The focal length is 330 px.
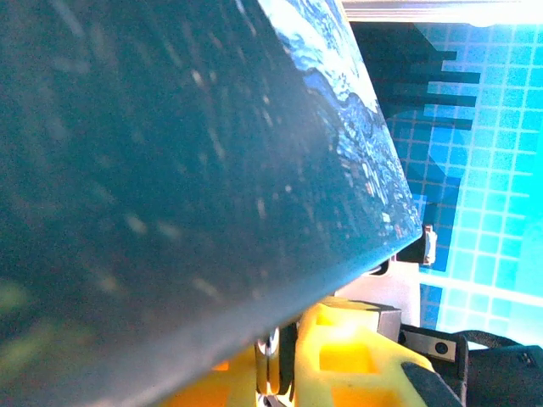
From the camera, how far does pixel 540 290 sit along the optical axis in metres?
0.56

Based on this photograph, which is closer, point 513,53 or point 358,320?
point 358,320

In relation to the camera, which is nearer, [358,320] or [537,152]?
[358,320]

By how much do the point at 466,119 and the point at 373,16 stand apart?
264 mm

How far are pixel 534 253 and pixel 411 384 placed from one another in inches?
26.12

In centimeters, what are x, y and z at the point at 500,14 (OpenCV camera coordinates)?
(40.3, -33.2, 57.6)

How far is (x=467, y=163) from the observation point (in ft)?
1.96

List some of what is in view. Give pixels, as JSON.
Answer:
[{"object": "padlock", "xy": [269, 362]}]

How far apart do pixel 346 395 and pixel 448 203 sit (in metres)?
0.63

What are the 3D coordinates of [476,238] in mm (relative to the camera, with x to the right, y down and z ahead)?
(367, 64, 586)

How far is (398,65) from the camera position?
634 mm

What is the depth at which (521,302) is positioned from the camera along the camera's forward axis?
562 millimetres

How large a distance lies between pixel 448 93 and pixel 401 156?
141mm

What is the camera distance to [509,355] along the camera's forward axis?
20.5cm

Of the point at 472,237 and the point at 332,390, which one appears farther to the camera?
the point at 472,237

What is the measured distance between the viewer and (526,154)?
571mm

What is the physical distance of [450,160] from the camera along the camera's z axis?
0.60m

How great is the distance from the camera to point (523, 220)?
568mm
